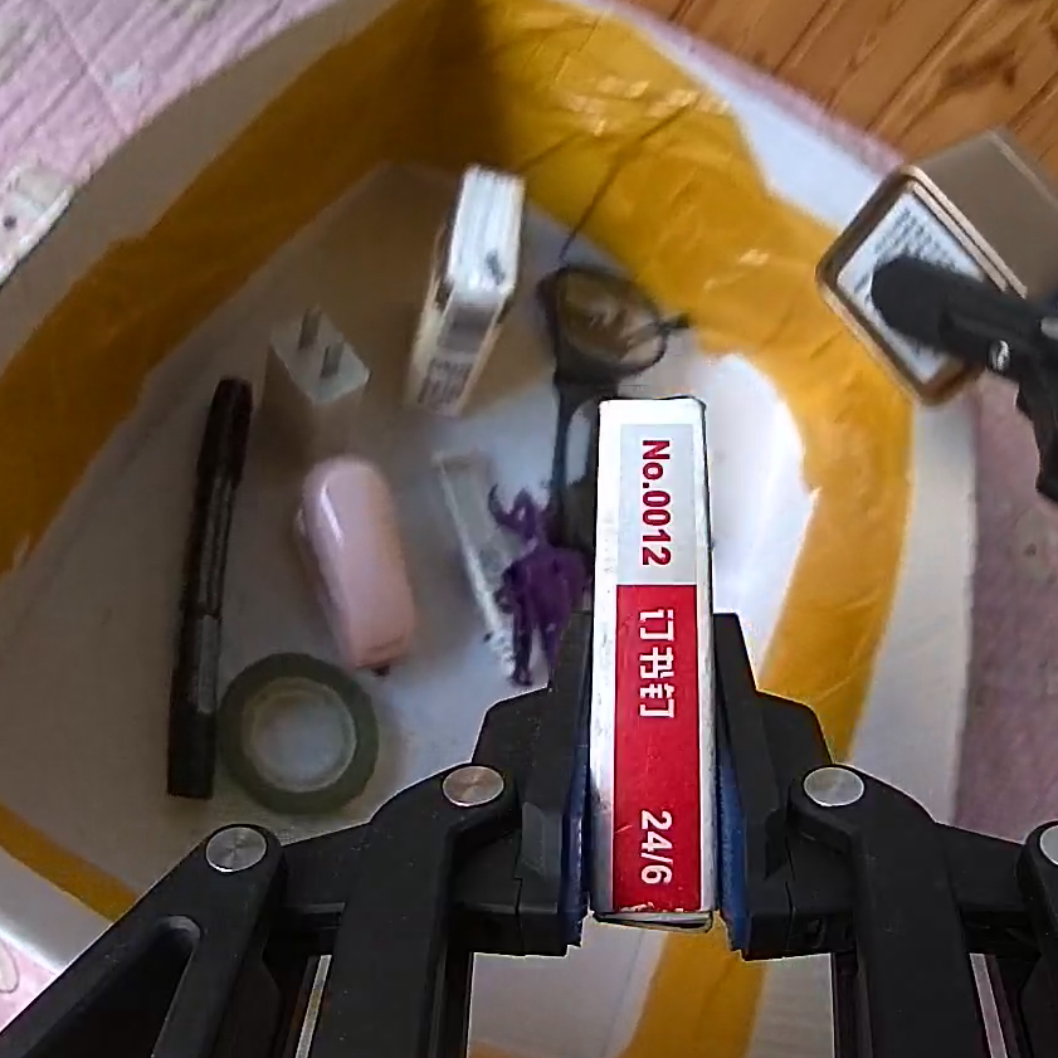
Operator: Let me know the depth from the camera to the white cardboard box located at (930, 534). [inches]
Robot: Around 8.1 inches.
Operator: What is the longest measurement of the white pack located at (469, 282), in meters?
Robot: Estimated 0.086 meters.
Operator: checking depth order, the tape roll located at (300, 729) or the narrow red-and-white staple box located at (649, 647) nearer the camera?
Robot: It looks like the narrow red-and-white staple box is nearer.
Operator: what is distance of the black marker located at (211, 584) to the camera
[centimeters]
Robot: Its depth is about 19.9 centimeters.
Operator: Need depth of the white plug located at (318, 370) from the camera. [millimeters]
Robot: About 218 millimeters from the camera.
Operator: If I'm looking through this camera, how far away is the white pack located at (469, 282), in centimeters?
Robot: Maybe 21.9 centimeters.
